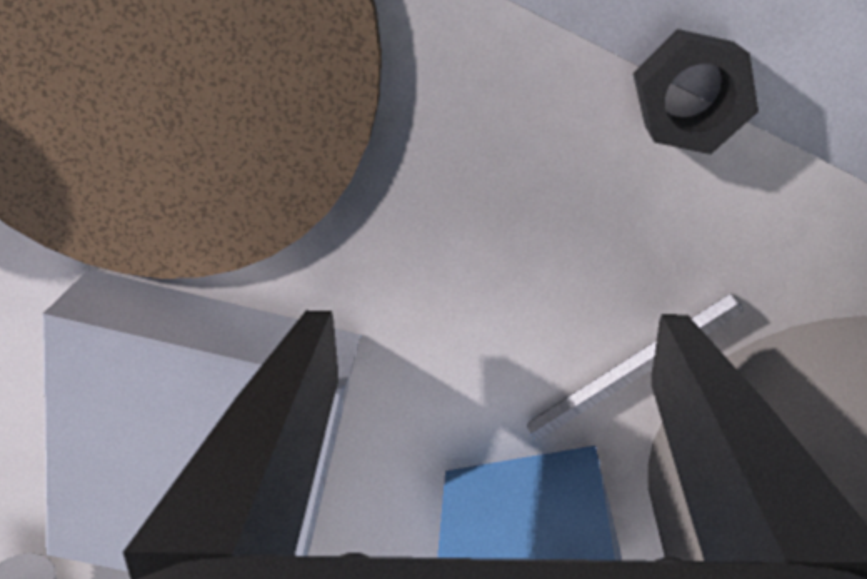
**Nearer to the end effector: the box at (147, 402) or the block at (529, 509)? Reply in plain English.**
My pick is the block.

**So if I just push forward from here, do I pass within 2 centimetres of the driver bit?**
No

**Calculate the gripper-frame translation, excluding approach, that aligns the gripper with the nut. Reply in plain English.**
Move 4.1 centimetres right and 4.5 centimetres up to align with the nut.

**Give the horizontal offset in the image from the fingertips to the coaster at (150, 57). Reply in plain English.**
For the coaster: 6.6 centimetres left.

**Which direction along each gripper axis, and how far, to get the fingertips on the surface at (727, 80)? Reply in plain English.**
Roughly 4.3 centimetres right, 5.1 centimetres up and 1.2 centimetres forward.

